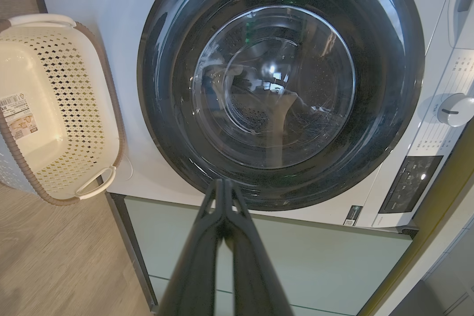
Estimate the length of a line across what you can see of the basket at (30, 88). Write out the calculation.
Physical size ≈ 28.4 cm
Edge pixels: (3, 20), (75, 202)
Size in pixels = sqrt((75 - 3)^2 + (202 - 20)^2) = 196 px
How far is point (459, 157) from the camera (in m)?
0.39
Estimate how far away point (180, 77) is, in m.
0.41
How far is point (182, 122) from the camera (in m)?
0.45
